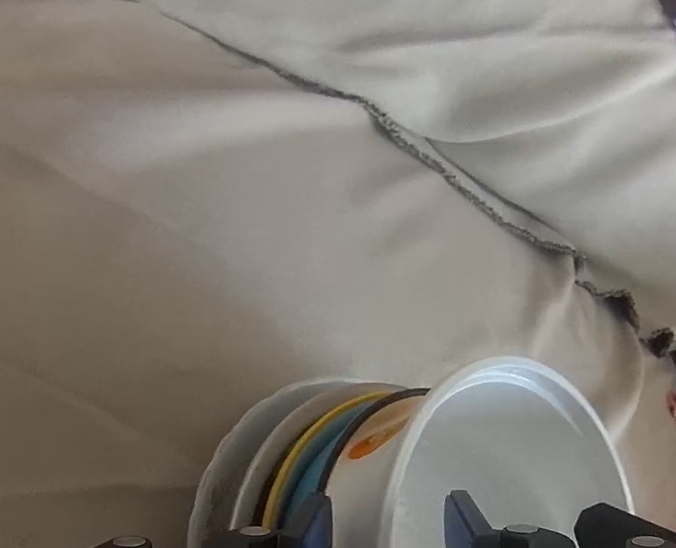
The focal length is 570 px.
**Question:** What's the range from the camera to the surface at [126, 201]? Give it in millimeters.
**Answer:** 296 millimeters.

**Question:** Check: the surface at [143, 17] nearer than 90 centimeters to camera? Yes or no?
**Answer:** Yes.

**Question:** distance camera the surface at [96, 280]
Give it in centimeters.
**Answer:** 26 centimeters.

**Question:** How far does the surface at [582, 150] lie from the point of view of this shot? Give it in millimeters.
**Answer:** 542 millimeters.

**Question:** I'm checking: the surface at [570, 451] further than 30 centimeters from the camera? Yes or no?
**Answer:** No.

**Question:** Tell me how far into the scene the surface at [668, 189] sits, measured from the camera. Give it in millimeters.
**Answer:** 573 millimeters.

